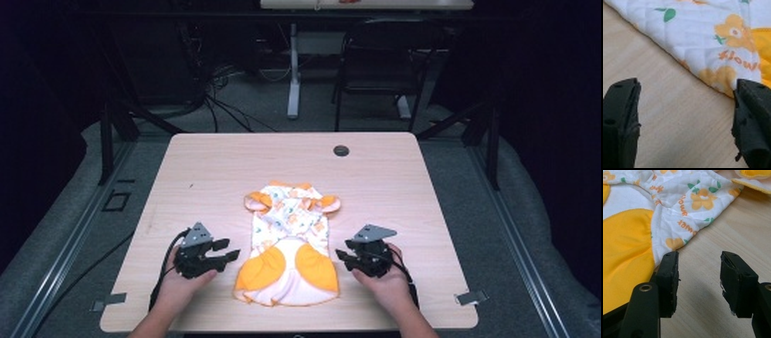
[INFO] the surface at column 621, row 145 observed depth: 0.072 metres.
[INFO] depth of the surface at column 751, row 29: 0.183 metres.
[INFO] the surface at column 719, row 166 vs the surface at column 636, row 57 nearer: The surface at column 719, row 166.
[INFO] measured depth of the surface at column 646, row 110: 0.143 metres.
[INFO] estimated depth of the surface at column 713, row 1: 0.191 metres.
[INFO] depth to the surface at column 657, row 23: 0.170 metres.
